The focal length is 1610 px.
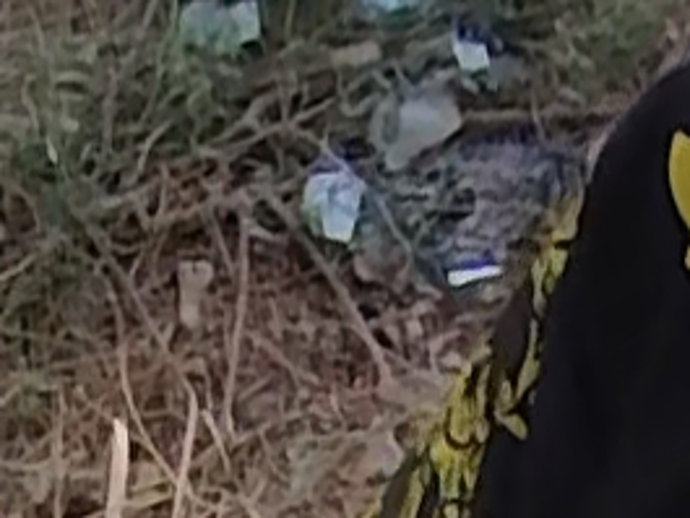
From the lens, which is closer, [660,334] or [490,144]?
[660,334]

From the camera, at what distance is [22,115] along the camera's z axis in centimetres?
106.0

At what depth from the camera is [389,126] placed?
3.454 feet

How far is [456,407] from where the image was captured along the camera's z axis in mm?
334

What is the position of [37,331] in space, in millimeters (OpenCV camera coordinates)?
(-193, 46, 1004)

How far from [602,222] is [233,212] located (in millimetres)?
779

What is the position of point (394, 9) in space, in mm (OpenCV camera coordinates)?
(34, -172, 1109)

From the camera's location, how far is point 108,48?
1.131 meters

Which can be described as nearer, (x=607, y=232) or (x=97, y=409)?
(x=607, y=232)

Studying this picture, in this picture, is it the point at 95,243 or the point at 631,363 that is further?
the point at 95,243

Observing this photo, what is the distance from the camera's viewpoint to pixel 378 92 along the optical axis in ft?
3.509

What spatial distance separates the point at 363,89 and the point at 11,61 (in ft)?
0.829

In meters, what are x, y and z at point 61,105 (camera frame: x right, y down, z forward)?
(-0.190, -0.103, 1.067)

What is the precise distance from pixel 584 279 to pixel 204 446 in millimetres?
715

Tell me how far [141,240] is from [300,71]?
0.161 meters

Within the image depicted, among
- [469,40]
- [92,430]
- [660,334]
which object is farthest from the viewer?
[469,40]

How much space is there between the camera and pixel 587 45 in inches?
41.02

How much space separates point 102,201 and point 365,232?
171 millimetres

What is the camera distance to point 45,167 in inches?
41.43

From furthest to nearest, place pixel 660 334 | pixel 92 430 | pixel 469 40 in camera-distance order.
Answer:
1. pixel 469 40
2. pixel 92 430
3. pixel 660 334

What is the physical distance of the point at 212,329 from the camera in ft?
3.294

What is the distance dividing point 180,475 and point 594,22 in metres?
0.398

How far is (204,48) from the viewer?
110.3cm
